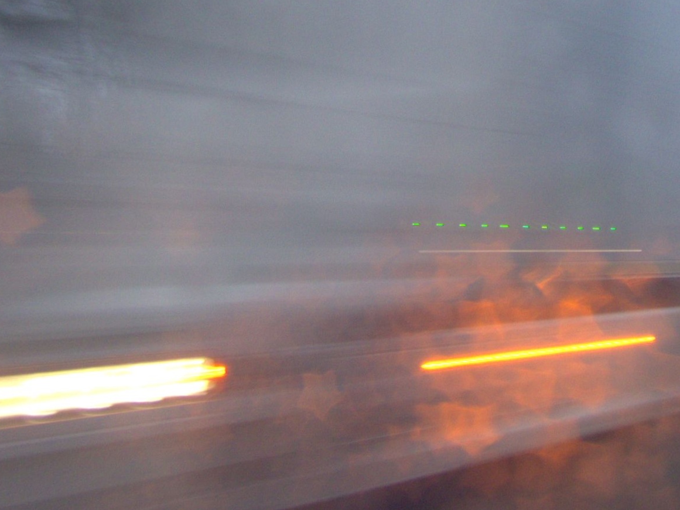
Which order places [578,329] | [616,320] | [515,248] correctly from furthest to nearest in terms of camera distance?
[616,320] → [578,329] → [515,248]

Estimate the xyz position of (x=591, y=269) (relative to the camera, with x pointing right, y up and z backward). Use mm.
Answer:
(1545, -87, -3395)

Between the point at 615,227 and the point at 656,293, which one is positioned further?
the point at 656,293

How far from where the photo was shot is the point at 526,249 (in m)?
3.16

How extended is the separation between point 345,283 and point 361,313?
0.53 feet

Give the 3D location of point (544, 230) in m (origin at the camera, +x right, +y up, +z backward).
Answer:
(1.18, 0.13, -3.23)

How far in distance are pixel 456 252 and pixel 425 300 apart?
29 cm

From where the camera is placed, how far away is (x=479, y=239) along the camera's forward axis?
307cm

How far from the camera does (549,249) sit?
10.7ft

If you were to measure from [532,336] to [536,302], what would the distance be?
23cm

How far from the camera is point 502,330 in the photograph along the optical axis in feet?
10.2

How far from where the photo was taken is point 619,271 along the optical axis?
349cm

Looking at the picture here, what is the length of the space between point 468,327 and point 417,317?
0.30 metres

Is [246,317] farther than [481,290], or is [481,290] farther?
[481,290]

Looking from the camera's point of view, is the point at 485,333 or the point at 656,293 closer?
the point at 485,333

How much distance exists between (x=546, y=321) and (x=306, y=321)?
4.68 feet

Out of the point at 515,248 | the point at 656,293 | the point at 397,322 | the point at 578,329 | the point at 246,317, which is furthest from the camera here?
the point at 656,293

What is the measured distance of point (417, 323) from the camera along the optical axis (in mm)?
2905

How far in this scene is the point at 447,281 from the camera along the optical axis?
3042mm

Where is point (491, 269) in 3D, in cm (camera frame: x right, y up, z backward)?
(84, -8, -315)

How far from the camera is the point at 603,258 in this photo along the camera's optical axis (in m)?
3.45

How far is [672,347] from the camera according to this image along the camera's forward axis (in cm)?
370

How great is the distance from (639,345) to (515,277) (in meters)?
1.11
